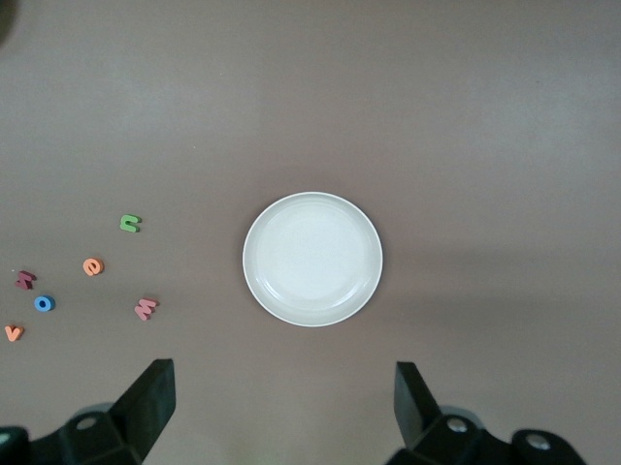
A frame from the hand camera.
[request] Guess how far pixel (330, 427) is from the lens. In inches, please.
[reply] Somewhere near 24.1 in.
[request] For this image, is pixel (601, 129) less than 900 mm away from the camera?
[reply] Yes.
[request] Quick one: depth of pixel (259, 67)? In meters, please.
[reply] About 0.507 m.
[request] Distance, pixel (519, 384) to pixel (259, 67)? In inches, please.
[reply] Approximately 24.3 in.
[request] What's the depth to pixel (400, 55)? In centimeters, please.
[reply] Roughly 50.1 cm.
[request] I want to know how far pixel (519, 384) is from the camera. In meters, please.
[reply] About 0.588 m from the camera.
